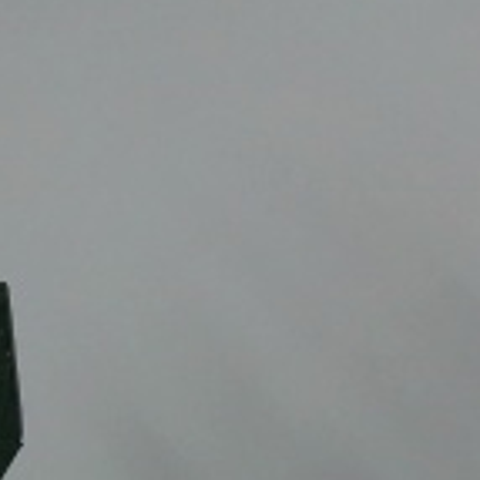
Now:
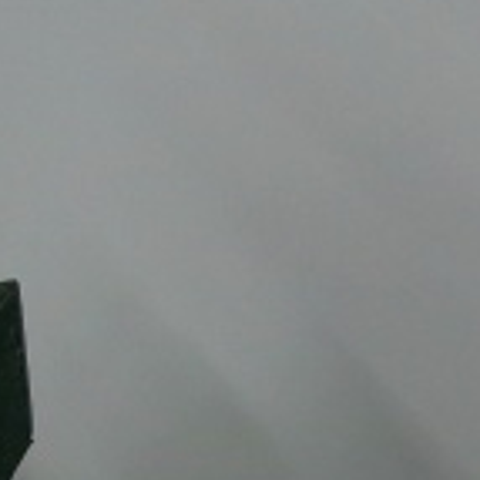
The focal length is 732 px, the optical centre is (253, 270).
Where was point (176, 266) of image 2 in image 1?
[111, 449]
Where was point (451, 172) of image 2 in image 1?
[325, 362]
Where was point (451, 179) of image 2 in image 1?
[325, 367]
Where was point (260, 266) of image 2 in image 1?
[174, 446]
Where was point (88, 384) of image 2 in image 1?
out of view
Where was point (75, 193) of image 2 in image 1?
[39, 394]
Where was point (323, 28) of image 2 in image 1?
[233, 248]
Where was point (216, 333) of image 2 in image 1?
out of view
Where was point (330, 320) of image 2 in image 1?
out of view
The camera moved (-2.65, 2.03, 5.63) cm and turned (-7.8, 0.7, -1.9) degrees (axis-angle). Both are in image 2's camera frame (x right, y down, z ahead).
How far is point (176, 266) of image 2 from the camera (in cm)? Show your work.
Same point in image 1: (111, 449)
Lens distortion: small
With the camera's turn undone = (111, 449) rotated by (7.8, -0.7, 1.9) degrees = (101, 342)
Disparity in y = 342 − 266 = 76 px
Pixels from centre = 342 − 270 = 72 px
Depth = (focal length × move down − pixels from centre × move ahead) ÷ disparity = (732 × 2.03 − 72 × 5.63) ÷ 76 = (1485.96 − 405.36) ÷ 76 = 1080.6 ÷ 76 = 14.2 cm
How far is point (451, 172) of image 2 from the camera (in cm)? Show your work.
Same point in image 1: (325, 362)
Lens distortion: small
With the camera's turn undone = (325, 362) rotated by (7.8, -0.7, 1.9) degrees = (314, 264)
Disparity in x = 314 − 451 = -137 px
Pixels from centre = 314 − 253 = 61 px
Depth = (focal length × move right − pixels from centre × move ahead) ÷ disparity = (732 × (-2.65) − 61 × 5.63) ÷ (-137) = (-1939.8 − 343.43) ÷ (-137) = -2283.23 ÷ (-137) = 16.7 cm
